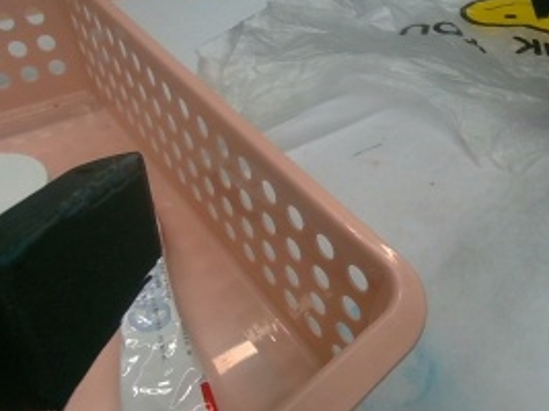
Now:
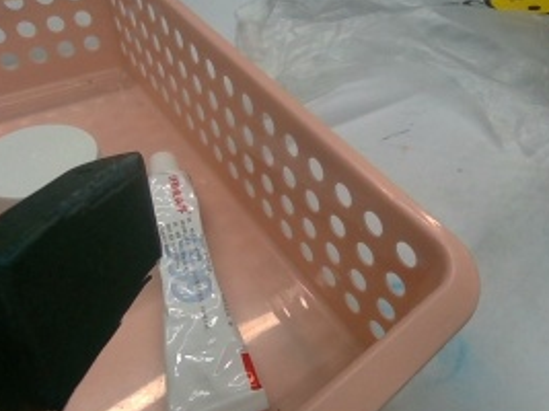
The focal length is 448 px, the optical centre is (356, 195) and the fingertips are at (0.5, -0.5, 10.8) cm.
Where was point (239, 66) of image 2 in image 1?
[192, 89]
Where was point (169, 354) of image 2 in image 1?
[124, 389]
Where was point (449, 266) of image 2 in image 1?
[395, 288]
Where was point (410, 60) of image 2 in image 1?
[381, 79]
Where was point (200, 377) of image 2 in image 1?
[155, 410]
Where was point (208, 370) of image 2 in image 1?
[164, 403]
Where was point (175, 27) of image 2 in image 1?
[132, 51]
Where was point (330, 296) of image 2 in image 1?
[294, 320]
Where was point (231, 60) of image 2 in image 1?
[184, 83]
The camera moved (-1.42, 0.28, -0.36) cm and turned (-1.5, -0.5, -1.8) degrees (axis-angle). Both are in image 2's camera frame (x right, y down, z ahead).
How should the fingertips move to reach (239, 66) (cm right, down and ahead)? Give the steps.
Same point in image 1: (192, 89)
Lens distortion: small
Without the rotation = (192, 89) rotated by (1.5, 0.5, 1.8) degrees = (199, 72)
Shift in x = 199 − 239 = -40 px
Pixels from centre = 199 − 356 = -157 px
Depth = (focal length × move right − pixels from centre × move ahead) ÷ shift = (448 × (-1.42) − (-157) × (-0.36)) ÷ (-40) = (-636.16 − 56.52) ÷ (-40) = -692.68 ÷ (-40) = 17.3 cm
Right of the camera = (x − centre x) × depth ÷ focal length = (239 − 356) × 17.3 ÷ 448 = -4.5 cm
Down from the camera = (y − centre y) × depth ÷ focal length = (66 − 195) × 17.3 ÷ 448 = -5.0 cm
From the fingertips = (right, down, depth) − fingertips = (-4.5, -5.0, 17.3) − (0.5, -0.5, 10.8) = (-5.0, -4.5, 6.5) cm
Between the fingers? no
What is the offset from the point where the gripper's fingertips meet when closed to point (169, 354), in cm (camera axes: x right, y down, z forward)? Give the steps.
Same point in image 1: (124, 389)
Lens distortion: small
Without the rotation = (124, 389) rotated by (1.5, 0.5, 1.8) degrees = (126, 367)
Shift in x = 126 − 169 = -43 px
Pixels from centre = 126 − 356 = -230 px
Depth = (focal length × move right − pixels from centre × move ahead) ÷ shift = (448 × (-1.42) − (-230) × (-0.36)) ÷ (-43) = (-636.16 − 82.8) ÷ (-43) = -718.96 ÷ (-43) = 16.7 cm
Right of the camera = (x − centre x) × depth ÷ focal length = (169 − 356) × 16.7 ÷ 448 = -7.0 cm
Down from the camera = (y − centre y) × depth ÷ focal length = (354 − 195) × 16.7 ÷ 448 = 5.9 cm
From the fingertips = (right, down, depth) − fingertips = (-7.0, 5.9, 16.7) − (0.5, -0.5, 10.8) = (-7.5, 6.4, 5.9) cm
Between the fingers? no
